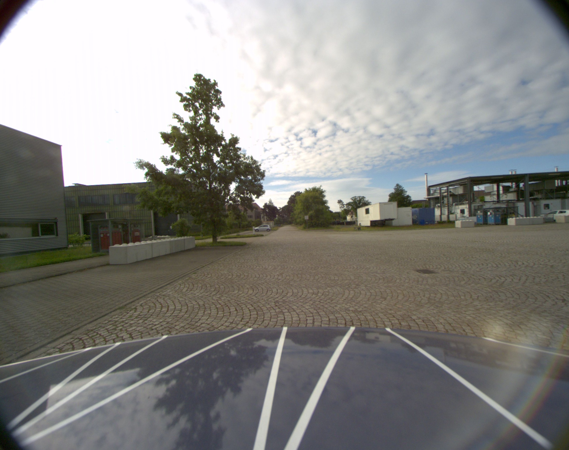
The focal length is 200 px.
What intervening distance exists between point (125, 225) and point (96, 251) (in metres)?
3.17

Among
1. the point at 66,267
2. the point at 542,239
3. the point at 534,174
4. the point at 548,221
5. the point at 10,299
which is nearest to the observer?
the point at 10,299

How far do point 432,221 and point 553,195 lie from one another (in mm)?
18818

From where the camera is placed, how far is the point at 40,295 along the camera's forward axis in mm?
5325

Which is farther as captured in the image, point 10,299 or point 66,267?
point 66,267

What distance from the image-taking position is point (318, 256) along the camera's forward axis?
410 inches

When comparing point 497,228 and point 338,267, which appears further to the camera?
point 497,228

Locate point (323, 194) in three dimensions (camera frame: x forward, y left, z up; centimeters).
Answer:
(5240, -1005, 864)

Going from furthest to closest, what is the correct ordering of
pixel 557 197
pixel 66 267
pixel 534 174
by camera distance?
pixel 557 197 > pixel 534 174 > pixel 66 267

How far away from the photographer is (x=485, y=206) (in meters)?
28.9

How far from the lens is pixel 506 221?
1033 inches

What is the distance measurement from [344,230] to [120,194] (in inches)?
1587

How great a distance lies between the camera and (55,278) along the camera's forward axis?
6.89m

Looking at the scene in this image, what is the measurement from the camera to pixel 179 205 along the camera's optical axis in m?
13.6

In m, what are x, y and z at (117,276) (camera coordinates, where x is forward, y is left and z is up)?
(7.17, 6.04, -1.77)

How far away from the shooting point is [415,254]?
32.2ft

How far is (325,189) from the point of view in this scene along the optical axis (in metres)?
53.6

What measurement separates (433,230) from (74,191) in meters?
57.5

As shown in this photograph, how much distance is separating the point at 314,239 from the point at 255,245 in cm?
596

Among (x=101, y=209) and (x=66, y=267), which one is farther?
(x=101, y=209)

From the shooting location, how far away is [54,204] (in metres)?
15.6

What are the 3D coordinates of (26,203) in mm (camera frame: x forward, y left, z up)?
(13943, 18099, 1654)

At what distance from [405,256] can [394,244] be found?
4.35m
